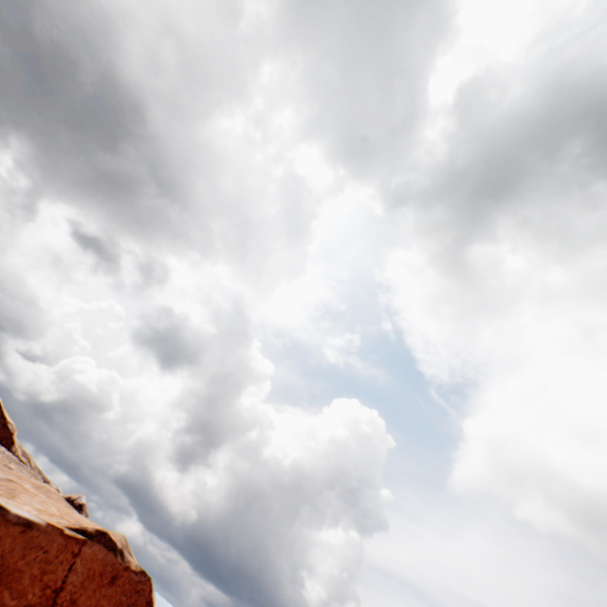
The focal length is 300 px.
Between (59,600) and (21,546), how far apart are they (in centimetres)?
292

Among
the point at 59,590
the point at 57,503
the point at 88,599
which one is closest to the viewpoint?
the point at 59,590

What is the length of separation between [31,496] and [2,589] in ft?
12.7

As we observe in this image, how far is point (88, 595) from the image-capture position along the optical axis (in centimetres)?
1123

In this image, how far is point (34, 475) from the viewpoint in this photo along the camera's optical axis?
3173 centimetres

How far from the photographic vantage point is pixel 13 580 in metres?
9.27

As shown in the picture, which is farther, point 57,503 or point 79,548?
point 57,503

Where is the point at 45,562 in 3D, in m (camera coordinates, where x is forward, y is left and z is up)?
(9.95, 8.48, -8.51)

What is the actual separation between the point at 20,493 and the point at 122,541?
469 cm

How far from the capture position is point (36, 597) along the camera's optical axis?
9.80m

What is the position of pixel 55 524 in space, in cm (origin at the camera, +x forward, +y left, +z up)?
(1034, 845, -755)

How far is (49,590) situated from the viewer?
10.1 m

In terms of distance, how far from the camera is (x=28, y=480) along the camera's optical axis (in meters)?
14.1

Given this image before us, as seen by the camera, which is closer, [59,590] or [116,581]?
[59,590]

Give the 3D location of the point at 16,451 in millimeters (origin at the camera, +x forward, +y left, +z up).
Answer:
(45062, 42598, -22038)

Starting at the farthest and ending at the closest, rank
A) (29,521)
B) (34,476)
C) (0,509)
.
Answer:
1. (34,476)
2. (29,521)
3. (0,509)

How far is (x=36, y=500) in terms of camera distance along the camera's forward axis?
482 inches

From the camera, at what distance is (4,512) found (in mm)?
9023

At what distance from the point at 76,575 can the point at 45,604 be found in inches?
36.5

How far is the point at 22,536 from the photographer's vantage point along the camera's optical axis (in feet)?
30.6

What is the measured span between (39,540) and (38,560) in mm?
662

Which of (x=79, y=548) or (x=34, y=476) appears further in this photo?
(x=34, y=476)

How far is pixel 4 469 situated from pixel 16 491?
3544 mm
